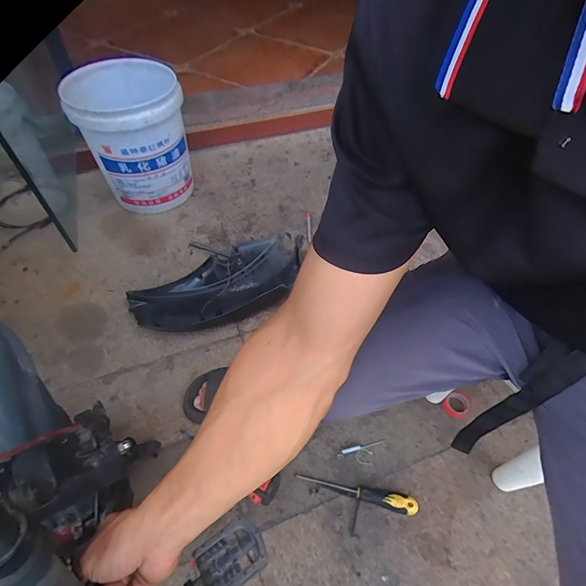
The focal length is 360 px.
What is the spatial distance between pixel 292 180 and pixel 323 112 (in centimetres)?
36.8

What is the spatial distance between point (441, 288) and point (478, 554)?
54.5 cm

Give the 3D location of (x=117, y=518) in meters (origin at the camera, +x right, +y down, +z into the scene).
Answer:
(-0.166, 0.213, 0.339)

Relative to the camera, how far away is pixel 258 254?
980 millimetres

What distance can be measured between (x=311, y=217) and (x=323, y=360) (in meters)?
0.87

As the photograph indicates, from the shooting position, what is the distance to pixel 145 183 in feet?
3.29

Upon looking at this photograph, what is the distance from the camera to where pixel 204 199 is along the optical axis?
3.737 ft

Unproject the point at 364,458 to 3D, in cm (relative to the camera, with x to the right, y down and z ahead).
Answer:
(14.2, 33.0, 71.5)

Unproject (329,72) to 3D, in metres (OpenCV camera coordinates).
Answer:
(0.153, -0.926, 1.511)

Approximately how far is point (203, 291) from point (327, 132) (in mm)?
835

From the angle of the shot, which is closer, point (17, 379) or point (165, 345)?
point (17, 379)

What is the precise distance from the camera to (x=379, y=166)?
0.731 ft

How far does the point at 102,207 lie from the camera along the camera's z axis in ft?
3.52

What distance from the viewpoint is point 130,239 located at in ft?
3.39

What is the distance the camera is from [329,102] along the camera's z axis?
55.38 inches

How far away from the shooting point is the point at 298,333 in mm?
289

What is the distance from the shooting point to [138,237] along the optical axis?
1043 millimetres

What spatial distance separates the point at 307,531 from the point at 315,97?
142.6 centimetres

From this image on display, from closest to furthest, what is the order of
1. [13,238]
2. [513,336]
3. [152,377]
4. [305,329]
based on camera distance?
[305,329], [513,336], [152,377], [13,238]

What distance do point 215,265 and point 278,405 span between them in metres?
0.70

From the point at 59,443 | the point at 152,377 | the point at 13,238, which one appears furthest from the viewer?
the point at 13,238

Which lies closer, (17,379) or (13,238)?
(17,379)

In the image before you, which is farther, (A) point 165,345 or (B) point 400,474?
(A) point 165,345
